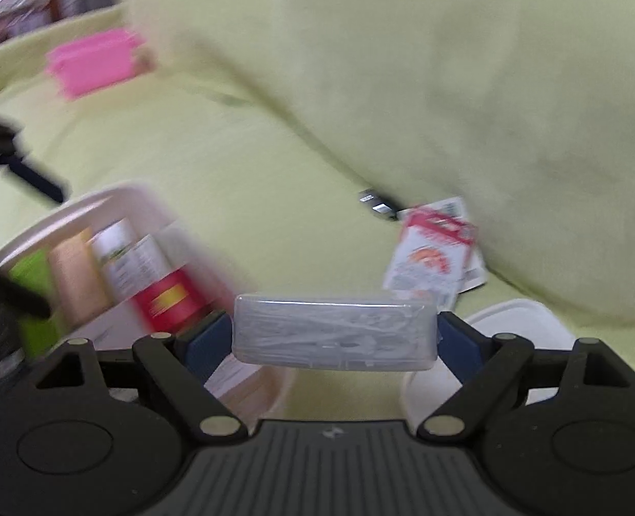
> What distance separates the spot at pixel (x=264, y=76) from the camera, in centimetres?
62.6 cm.
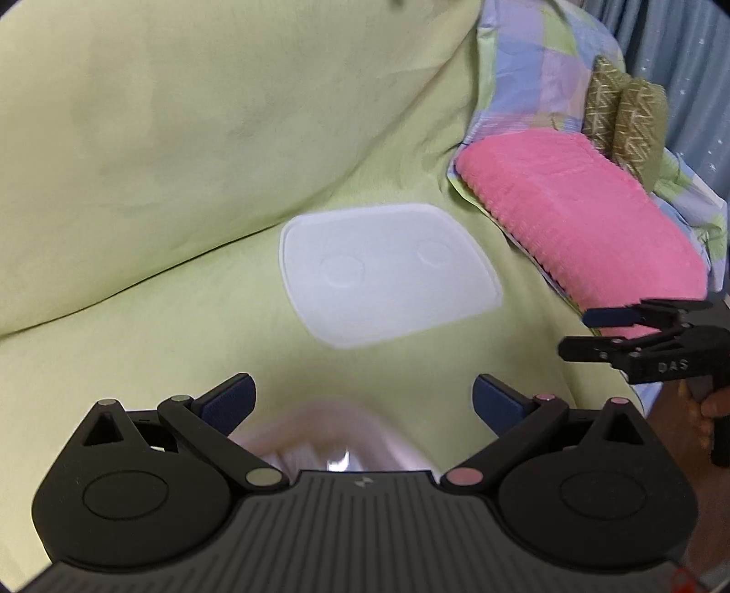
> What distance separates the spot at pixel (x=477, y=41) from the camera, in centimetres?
38.7 cm.
